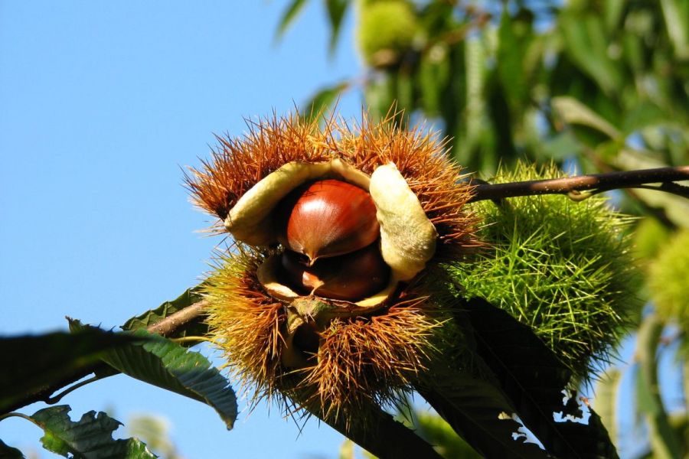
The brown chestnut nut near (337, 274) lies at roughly 32 centimeters from the camera.
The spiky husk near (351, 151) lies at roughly 33 centimeters from the camera.
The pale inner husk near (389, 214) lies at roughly 32 centimeters from the camera.
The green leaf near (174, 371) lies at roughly 30 centimeters from the camera.
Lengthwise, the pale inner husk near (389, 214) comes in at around 5 centimeters.
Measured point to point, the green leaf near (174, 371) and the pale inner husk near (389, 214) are 7 centimeters apart.
